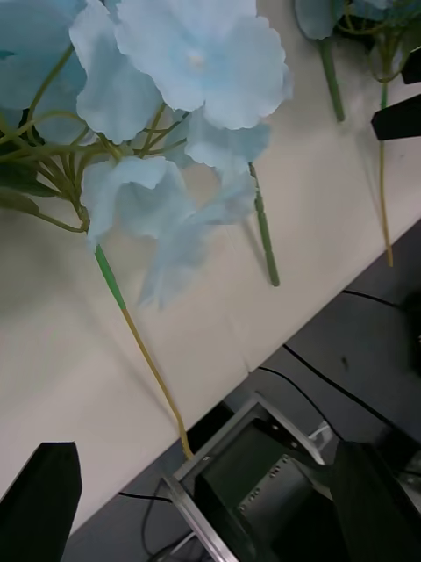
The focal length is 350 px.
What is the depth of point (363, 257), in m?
0.323
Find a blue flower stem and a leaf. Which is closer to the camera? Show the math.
Blue flower stem: pixel (324, 47), depth ≈ 24.1 cm
Leaf: pixel (12, 204), depth ≈ 15.7 cm
Comparison: 15.7 < 24.1
Closer: leaf
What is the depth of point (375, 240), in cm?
32.8
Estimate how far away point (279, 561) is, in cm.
35.5
